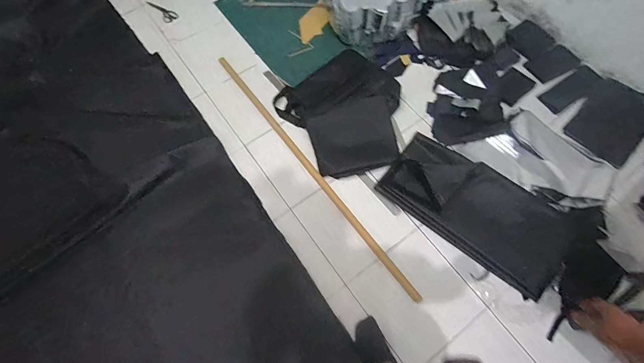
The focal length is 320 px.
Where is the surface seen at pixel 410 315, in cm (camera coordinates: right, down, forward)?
(34.4, 52.0, 124.4)

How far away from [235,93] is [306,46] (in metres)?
0.456

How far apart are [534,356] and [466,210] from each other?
0.580 m

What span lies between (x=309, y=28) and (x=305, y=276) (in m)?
1.346

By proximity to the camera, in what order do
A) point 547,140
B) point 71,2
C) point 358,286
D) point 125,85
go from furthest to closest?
point 71,2
point 125,85
point 547,140
point 358,286

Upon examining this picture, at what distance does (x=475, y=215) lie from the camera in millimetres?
1364

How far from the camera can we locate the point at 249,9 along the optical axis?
6.077 ft

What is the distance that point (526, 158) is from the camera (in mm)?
1474

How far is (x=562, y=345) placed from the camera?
1.198 metres

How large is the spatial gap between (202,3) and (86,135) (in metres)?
1.013

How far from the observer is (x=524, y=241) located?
1.329 meters

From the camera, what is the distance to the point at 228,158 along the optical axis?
4.999 feet

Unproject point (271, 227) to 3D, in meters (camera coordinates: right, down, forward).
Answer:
(-0.223, 0.202, 1.412)

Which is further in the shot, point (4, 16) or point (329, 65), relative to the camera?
point (4, 16)

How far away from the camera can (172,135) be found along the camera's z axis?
5.082ft

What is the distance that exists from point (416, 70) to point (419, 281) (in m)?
1.075

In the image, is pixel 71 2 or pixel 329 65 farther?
pixel 71 2

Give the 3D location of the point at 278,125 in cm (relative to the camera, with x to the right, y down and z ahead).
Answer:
(-21.5, -27.5, 157.3)

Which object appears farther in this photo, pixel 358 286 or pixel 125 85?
pixel 125 85

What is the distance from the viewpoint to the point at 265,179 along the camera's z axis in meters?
1.490

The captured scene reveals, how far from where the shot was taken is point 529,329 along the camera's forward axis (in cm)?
122.5

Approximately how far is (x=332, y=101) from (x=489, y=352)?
124.3 cm

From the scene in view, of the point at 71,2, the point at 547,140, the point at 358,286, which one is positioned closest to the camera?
the point at 358,286
